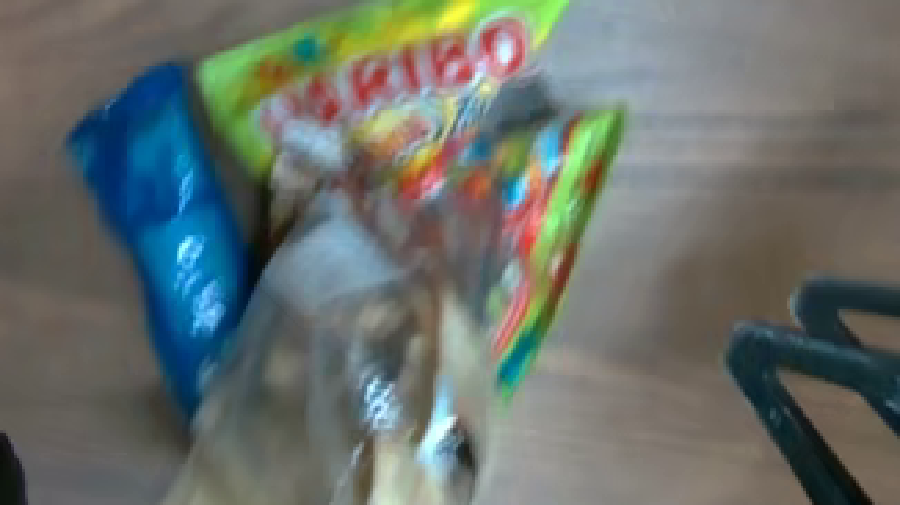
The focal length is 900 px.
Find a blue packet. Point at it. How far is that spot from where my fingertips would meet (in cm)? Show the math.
Where the fingertips would meet: pixel (475, 486), depth ≈ 9.5 cm
Blue packet: pixel (139, 153), depth ≈ 30.3 cm
Forward = object depth − fingertip depth = 30.3 − 9.5 = 20.8 cm
Right of the fingertips ≈ -11.6 cm
Down from the fingertips ≈ -3.9 cm
Total distance = √(forward² + right² + down²) = √(20.8² + (-11.6)² + (-3.9)²) = 24.1 cm
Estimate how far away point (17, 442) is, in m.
0.351
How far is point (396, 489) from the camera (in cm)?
26.7
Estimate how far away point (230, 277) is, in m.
0.323
